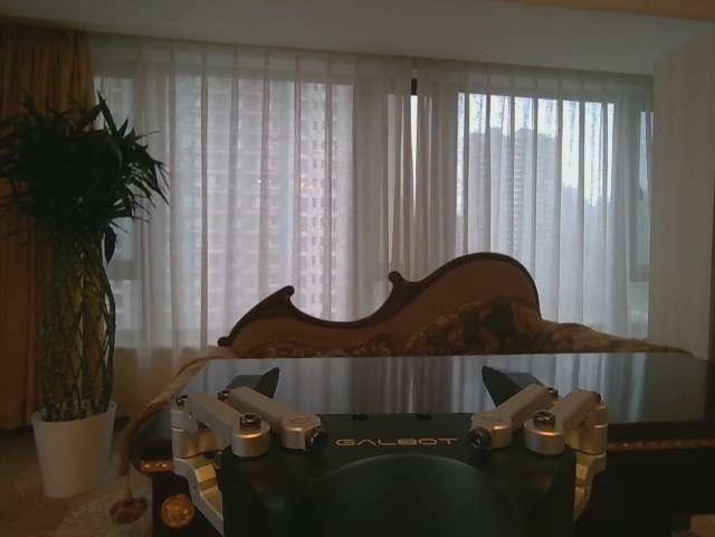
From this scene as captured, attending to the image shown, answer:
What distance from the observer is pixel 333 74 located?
2.79m

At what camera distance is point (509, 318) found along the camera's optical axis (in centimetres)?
208.3

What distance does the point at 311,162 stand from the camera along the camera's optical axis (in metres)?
2.79

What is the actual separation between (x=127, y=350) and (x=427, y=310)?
184.5cm

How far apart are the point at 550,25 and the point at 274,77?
1589 millimetres

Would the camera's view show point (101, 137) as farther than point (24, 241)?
No

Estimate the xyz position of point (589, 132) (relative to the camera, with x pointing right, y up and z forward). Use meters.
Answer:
(1.623, 0.999, 3.074)

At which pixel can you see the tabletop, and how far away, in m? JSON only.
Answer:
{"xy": [446, 380], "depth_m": 0.821}

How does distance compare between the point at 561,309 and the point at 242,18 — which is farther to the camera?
the point at 561,309

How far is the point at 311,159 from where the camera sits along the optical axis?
279.0 cm

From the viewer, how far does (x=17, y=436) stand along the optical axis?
97.50 inches

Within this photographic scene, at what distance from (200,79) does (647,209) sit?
318.0 centimetres

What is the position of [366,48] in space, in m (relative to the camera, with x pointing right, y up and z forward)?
(0.049, 1.328, 2.576)

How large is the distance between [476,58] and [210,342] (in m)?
2.40

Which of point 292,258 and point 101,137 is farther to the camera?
point 292,258

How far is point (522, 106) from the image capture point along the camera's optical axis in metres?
3.01

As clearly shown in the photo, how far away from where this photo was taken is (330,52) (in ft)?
9.12

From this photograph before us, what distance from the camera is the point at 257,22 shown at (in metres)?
2.27
